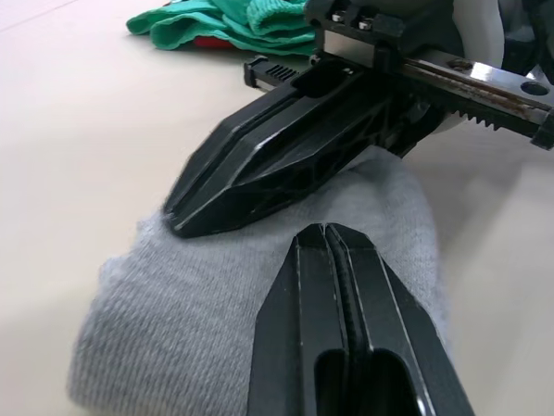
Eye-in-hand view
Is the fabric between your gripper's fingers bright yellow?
No, it's grey.
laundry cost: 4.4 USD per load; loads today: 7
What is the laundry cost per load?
4.4 USD
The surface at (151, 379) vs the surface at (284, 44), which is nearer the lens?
surface at (151, 379)
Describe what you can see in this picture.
Your black gripper fingers are at a folded piece of grey ribbed fabric on a pale surface, with some green fabric in the background.
